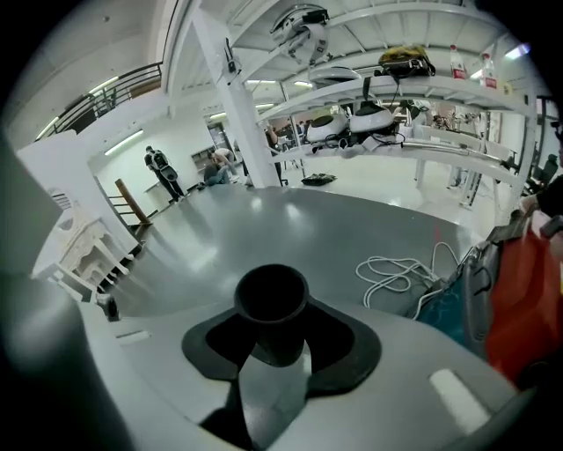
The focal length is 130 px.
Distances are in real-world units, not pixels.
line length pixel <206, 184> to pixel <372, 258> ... 3.65 m.
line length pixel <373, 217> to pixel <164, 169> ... 4.14 m.
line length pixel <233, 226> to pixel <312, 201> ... 0.67 m.
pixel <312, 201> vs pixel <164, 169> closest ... Pixel <312, 201>.
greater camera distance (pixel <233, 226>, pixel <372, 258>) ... Pixel <233, 226>.
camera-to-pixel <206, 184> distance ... 3.03 m.
